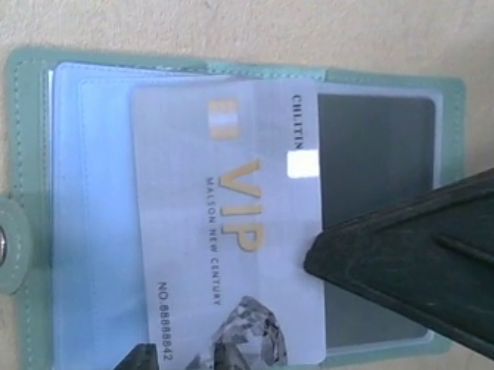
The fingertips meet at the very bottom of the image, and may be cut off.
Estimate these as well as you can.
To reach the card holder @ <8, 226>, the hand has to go left.
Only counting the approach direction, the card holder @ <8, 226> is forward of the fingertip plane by 1.5 cm.
